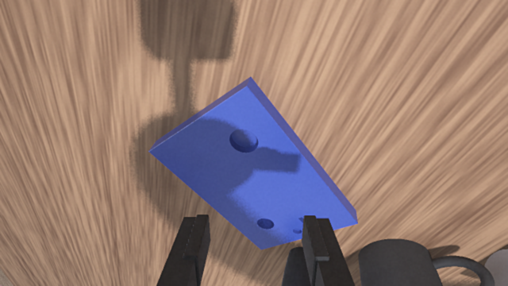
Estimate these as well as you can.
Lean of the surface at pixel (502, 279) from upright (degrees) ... 0
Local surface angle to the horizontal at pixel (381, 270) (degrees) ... 89
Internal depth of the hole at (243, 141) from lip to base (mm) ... 7
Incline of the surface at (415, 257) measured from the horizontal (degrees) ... 88
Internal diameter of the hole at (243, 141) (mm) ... 24
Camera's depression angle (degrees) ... 51
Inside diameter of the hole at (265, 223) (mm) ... 18
